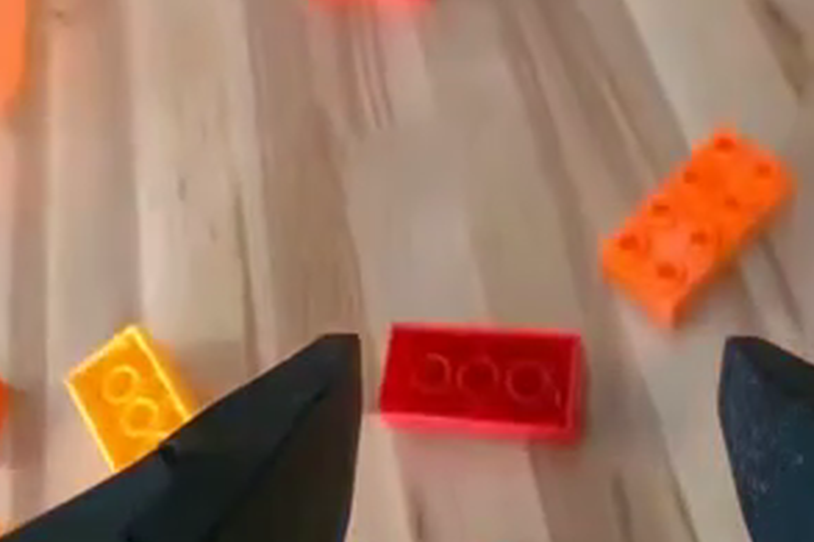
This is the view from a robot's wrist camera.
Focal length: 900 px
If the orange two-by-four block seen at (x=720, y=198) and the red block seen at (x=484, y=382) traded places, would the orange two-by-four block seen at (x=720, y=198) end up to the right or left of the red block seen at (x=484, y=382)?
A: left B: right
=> A: left
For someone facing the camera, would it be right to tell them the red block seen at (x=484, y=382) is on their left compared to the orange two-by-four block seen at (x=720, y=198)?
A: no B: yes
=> A: no
